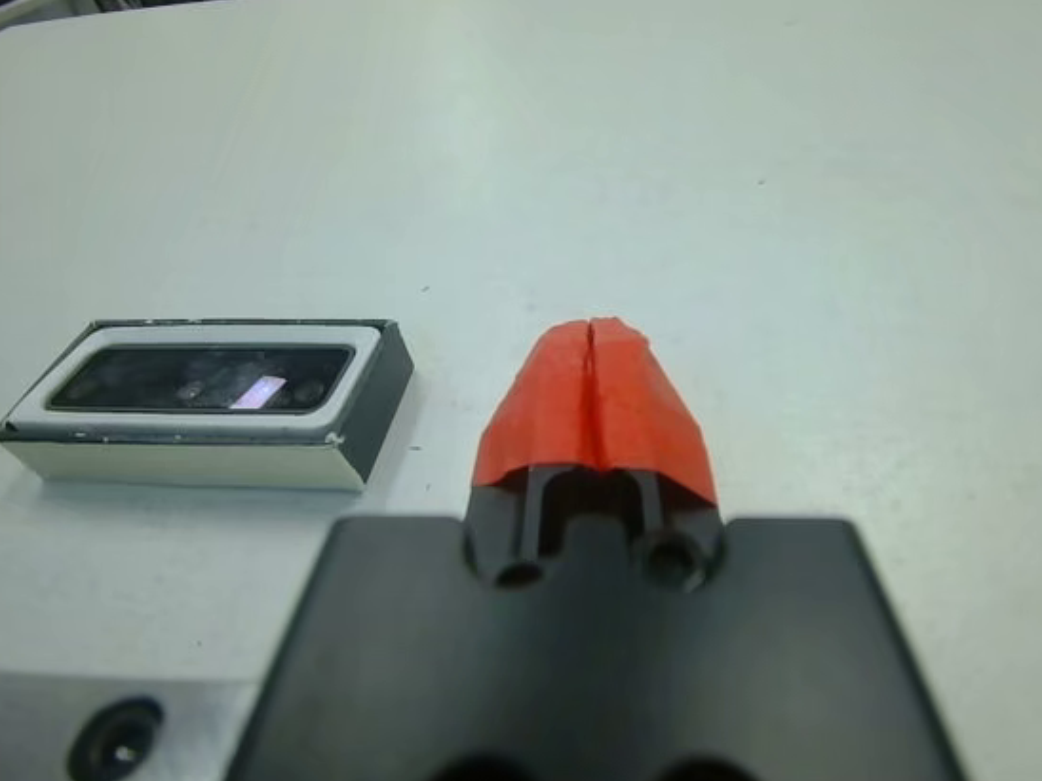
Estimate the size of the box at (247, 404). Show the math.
Physical size ≈ 10.6 cm
Edges: (16, 404), (398, 404)
Size in pixels = 398 − 16 = 382 px
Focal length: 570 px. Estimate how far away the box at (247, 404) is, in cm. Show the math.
Depth = focal length × physical size ÷ size in pixels = 570 × 10.6 ÷ 382 = 15.8 cm
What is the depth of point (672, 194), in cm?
24.3
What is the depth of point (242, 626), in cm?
13.0
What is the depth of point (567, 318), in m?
0.194
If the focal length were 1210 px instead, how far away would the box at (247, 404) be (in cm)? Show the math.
Depth = focal length × physical size ÷ size in pixels = 1210 × 10.6 ÷ 382 = 33.6 cm
